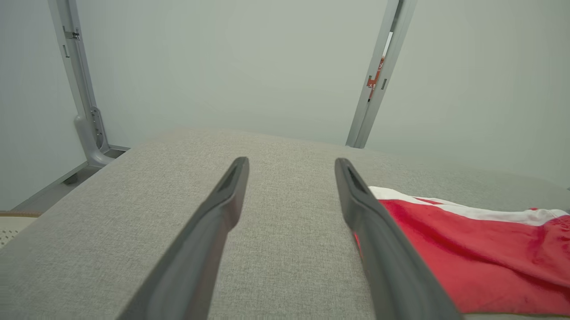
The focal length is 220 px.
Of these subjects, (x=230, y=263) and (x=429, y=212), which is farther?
(x=429, y=212)

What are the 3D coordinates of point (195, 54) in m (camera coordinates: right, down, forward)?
(-0.295, -0.326, 0.719)

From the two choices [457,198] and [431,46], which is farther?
[431,46]

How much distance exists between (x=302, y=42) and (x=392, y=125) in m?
0.43

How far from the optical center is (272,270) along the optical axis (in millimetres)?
217

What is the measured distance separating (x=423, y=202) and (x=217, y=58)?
70.7cm

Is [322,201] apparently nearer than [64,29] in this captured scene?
Yes

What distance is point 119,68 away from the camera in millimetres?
754

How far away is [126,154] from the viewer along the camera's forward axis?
0.40m

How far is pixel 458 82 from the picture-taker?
698mm

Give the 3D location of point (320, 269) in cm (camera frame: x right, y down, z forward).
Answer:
(3.8, 12.2, 22.4)

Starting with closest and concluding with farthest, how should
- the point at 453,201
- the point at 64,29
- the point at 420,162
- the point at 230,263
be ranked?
1. the point at 230,263
2. the point at 453,201
3. the point at 420,162
4. the point at 64,29

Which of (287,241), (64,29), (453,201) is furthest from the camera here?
(64,29)

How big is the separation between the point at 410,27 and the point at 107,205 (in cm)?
83.4

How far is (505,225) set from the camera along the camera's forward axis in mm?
270

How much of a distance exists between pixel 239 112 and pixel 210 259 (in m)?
0.77

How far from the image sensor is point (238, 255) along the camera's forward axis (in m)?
0.23

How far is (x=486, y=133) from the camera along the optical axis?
77.1 cm

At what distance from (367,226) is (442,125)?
2.925ft

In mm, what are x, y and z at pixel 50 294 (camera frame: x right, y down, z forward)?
(-197, 121, 168)

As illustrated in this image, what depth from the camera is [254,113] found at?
31.42 inches

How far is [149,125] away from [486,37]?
1195mm

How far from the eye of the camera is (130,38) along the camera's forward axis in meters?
0.71
